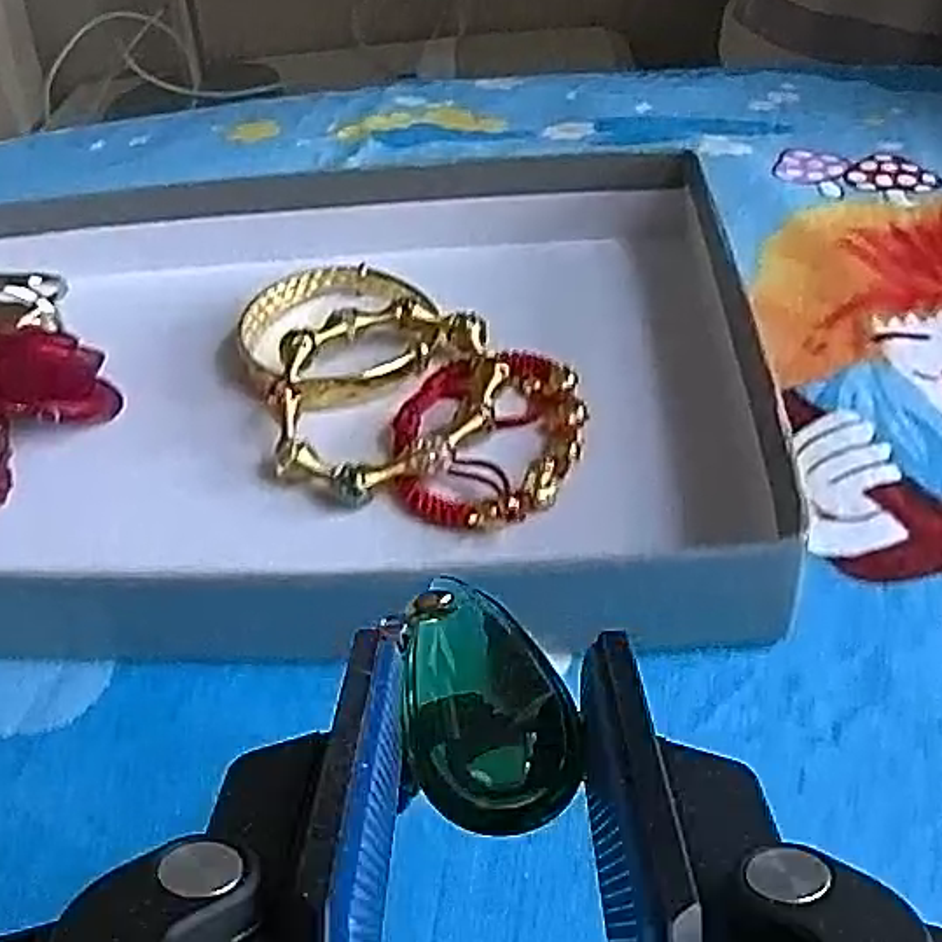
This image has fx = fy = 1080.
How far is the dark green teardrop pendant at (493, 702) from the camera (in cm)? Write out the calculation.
Actual size ≈ 2.9 cm
Endpoints: (493, 600), (493, 836)
Apparent size = 836 − 600 = 236 px
Distance from the camera = focal length × actual size / apparent size = 1080 × 2.9 / 236 = 13.3 cm
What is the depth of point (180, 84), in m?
0.826
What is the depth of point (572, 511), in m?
0.254
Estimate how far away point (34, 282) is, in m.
0.317
